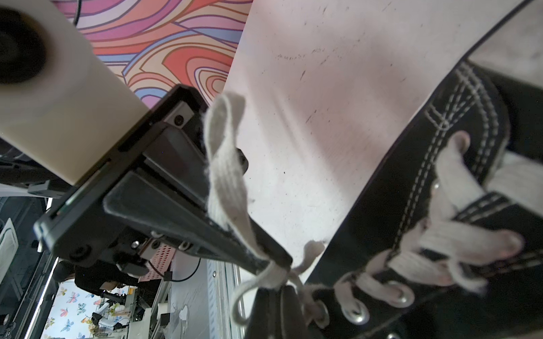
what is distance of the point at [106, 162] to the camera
115 millimetres
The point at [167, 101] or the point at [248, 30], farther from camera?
The point at [248, 30]
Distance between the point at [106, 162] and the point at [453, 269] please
148 millimetres
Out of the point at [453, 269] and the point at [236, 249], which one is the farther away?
The point at [236, 249]
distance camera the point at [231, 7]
525 millimetres
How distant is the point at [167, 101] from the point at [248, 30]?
422 millimetres
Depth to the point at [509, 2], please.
101 millimetres
